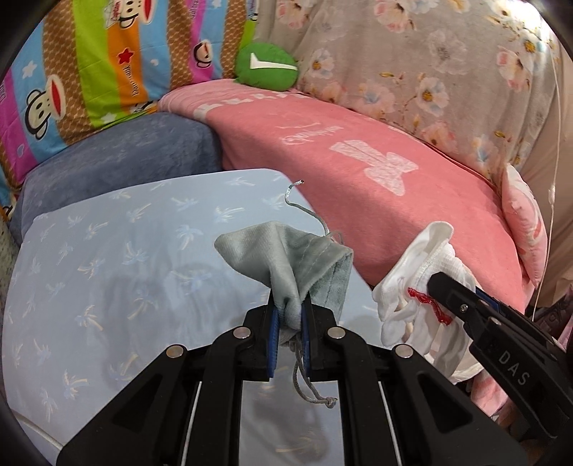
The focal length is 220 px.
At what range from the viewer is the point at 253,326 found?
0.083 meters

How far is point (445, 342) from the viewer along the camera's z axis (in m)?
0.111

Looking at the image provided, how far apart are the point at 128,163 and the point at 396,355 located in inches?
26.09

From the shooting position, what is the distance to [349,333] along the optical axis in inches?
2.96

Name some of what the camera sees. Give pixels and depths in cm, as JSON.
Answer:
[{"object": "gloves", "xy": [411, 297], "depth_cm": 12.1}, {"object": "light blue palm-print cloth", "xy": [107, 251], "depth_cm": 24.8}, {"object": "blue-grey cushion", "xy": [118, 161], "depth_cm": 43.6}, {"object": "grey velvet drawstring pouch", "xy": [297, 261], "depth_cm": 12.3}, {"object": "pink blanket", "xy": [376, 179], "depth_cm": 44.6}]

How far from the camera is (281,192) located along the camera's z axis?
422 mm

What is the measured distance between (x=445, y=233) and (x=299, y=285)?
11.4cm

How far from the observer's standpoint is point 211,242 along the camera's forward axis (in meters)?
0.305

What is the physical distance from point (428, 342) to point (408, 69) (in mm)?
1025

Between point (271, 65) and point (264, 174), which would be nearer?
point (264, 174)

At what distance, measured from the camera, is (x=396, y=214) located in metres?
0.409

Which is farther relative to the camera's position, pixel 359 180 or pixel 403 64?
pixel 403 64

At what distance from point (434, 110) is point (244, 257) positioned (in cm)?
101.9

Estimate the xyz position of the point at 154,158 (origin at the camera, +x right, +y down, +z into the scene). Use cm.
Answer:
(-39.4, -21.6, 51.8)

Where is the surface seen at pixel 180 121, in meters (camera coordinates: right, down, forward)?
(-0.400, -0.406, 0.644)

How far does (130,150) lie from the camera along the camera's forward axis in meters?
0.482

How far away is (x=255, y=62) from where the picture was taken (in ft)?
2.873

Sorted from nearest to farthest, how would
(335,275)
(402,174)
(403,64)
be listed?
(335,275) < (402,174) < (403,64)
